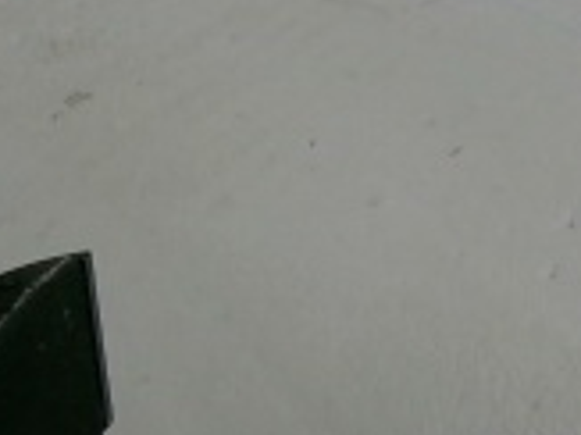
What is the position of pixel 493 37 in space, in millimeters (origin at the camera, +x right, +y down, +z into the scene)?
(72, -63, 270)

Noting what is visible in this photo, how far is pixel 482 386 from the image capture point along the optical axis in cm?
17.8

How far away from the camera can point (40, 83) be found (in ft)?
0.903

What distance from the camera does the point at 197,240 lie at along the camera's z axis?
0.719 ft

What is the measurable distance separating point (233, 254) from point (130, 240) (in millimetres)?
30

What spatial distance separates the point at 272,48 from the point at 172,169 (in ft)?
0.215

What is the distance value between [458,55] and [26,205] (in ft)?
0.483

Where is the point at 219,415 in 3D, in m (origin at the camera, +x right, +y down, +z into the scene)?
(-0.016, 0.046, 0.181)

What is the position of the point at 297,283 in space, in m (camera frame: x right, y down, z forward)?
(0.002, 0.018, 0.205)

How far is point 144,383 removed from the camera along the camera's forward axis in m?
0.189

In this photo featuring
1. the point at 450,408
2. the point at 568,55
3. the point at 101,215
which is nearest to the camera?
the point at 450,408

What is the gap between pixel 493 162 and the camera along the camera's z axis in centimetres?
22.9

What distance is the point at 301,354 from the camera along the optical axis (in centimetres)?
19.0

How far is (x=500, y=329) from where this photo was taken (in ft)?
0.618

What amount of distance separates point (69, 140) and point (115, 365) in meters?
0.089

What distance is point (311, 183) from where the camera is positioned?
0.754 ft

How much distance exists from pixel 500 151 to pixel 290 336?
3.51 inches

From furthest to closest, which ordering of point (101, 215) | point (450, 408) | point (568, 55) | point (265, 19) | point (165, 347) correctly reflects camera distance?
point (265, 19)
point (568, 55)
point (101, 215)
point (165, 347)
point (450, 408)

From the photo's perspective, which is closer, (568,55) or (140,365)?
(140,365)

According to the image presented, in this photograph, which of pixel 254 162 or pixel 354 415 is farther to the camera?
pixel 254 162

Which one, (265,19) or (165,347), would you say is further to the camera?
(265,19)

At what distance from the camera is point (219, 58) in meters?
0.276
